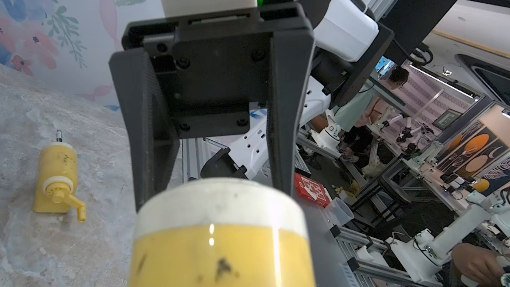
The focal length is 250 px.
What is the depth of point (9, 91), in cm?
48.6
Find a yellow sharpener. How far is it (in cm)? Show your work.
Pixel: (58, 178)
Endpoints: (59, 212), (67, 144)
Size in the image = √((67 − 59)² + (212 − 144)²) = 68 px
True size ≈ 9.5 cm
Distance = focal length × true size ÷ size in the image = 250 × 9.5 ÷ 68 = 34.9 cm
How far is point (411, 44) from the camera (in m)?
0.70
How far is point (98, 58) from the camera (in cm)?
58.9
